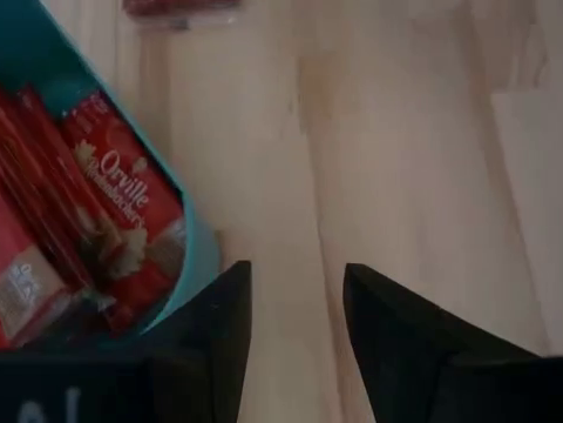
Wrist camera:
Tell me if the surface at [86, 309] is beyond 15 centimetres from the camera. Answer yes or no.
yes

Please estimate how far the surface at [86, 309] lies from the surface at [523, 284].
27.6 centimetres

Figure out whether the surface at [436, 280] or the surface at [182, 89] is nearer the camera.
the surface at [436, 280]

